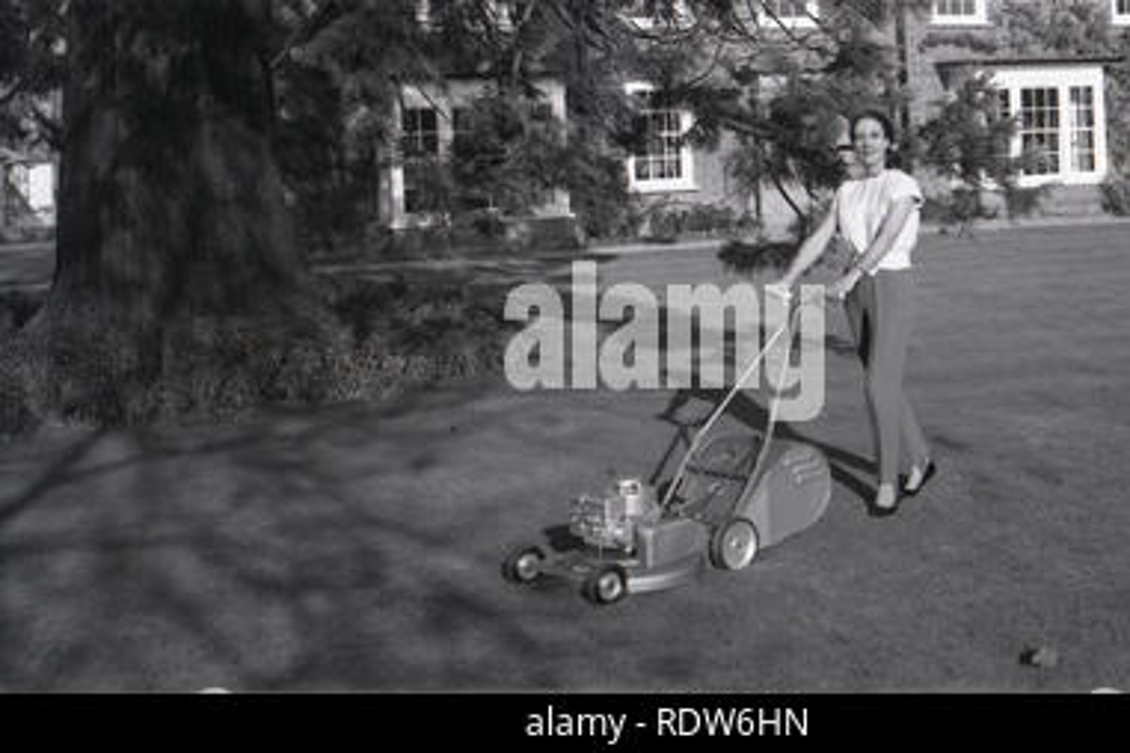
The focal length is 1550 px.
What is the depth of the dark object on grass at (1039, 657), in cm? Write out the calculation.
Edges: (1019, 658), (1060, 656)
Real size ~ 12.9 cm
Apparent size = sqrt((1060 - 1019)**2 + (658 - 656)**2) = 41 px
Distance = focal length * real size / apparent size = 1550 * 12.9 / 41 = 487.7 cm
